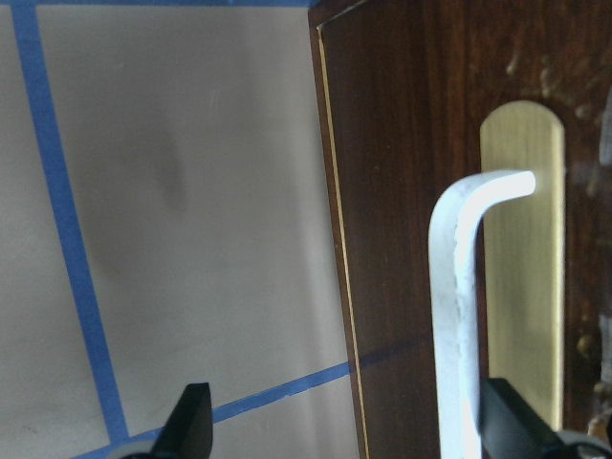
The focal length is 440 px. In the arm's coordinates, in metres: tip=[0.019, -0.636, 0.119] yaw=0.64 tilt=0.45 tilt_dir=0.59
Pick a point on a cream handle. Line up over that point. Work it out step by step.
Cream handle: pixel (454, 316)
Where the gripper would land: (242, 302)
Error right in the picture ≈ 0.019 m
Error up in the picture ≈ 0.034 m (measured in the arm's xy plane; from this camera angle, the point appears below the landing spot)
Picture right, in the arm's axes = (cos(yaw), sin(yaw)) = (cos(0.64), sin(0.64)) = (0.802, 0.597)
Picture up, in the arm's axes = (-sin(yaw), cos(yaw)) = (-0.597, 0.802)
Move = error right × picture right + error up × picture up = 0.019 × (0.802, 0.597) + 0.034 × (-0.597, 0.802) = (-0.005, 0.039) m
Goal = tip + move = (0.019, -0.636) + (-0.005, 0.039) = (0.014, -0.597) m
Length of the move = √((-0.005)² + 0.039²) = 0.039 m
Already lined up (within 0.02 m)? 0.039 ≥ 0.02, so no
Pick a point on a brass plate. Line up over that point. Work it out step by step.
Brass plate: pixel (521, 286)
Where the gripper would land: (242, 302)
Error right in the picture ≈ 0.047 m
Error up in the picture ≈ 0.040 m
Picture right, in the arm's axes = (cos(yaw), sin(yaw)) = (cos(0.64), sin(0.64)) = (0.802, 0.597)
Picture up, in the arm's axes = (-sin(yaw), cos(yaw)) = (-0.597, 0.802)
Move = error right × picture right + error up × picture up = 0.047 × (0.802, 0.597) + 0.040 × (-0.597, 0.802) = (0.014, 0.060) m
Goal = tip + move = (0.019, -0.636) + (0.014, 0.060) = (0.033, -0.576) m
Length of the move = √(0.014² + 0.060²) = 0.062 m
Already lined up (within 0.02 m)? 0.062 ≥ 0.02, so no
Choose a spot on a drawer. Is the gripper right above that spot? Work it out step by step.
Drawer: pixel (402, 239)
Where the gripper would land: (242, 302)
Error right in the picture ≈ 0.057 m
Error up in the picture ≈ 0.045 m
Picture right, in the arm's axes = (cos(yaw), sin(yaw)) = (cos(0.64), sin(0.64)) = (0.802, 0.597)
Picture up, in the arm's axes = (-sin(yaw), cos(yaw)) = (-0.597, 0.802)
Move = error right × picture right + error up × picture up = 0.057 × (0.802, 0.597) + 0.045 × (-0.597, 0.802) = (0.019, 0.070) m
Goal = tip + move = (0.019, -0.636) + (0.019, 0.070) = (0.038, -0.566) m
Length of the move = √(0.019² + 0.070²) = 0.073 m
Lined up (within 0.02 m)? 0.073 ≥ 0.02, so no
